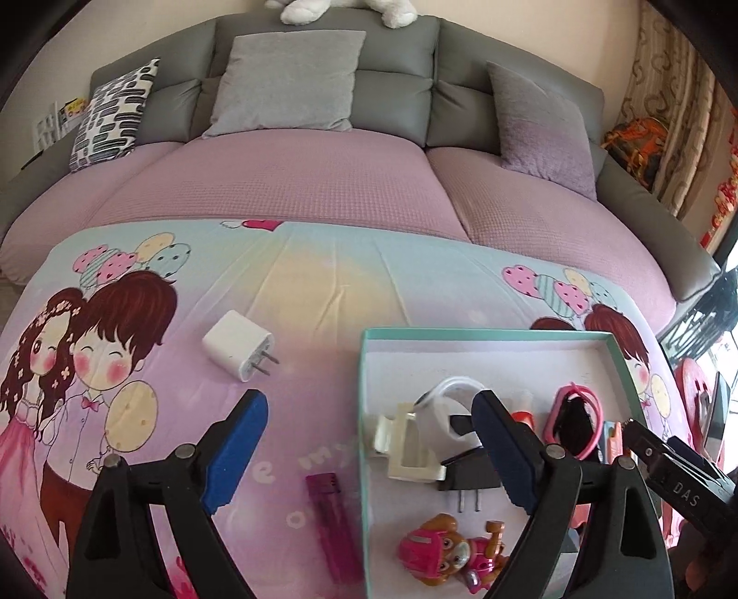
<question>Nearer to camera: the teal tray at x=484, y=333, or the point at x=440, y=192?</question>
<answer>The teal tray at x=484, y=333</answer>
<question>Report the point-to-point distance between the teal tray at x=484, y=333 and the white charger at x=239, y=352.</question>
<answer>19.4cm</answer>
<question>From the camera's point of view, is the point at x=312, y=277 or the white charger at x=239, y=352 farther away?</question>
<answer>The point at x=312, y=277</answer>
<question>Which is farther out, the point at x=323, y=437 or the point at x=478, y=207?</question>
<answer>The point at x=478, y=207</answer>
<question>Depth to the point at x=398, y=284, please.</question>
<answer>28.1cm</answer>
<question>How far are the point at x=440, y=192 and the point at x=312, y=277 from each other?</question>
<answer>35.4cm</answer>
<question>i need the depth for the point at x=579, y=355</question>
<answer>25.0cm</answer>
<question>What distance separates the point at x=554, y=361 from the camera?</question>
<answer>24.1cm</answer>
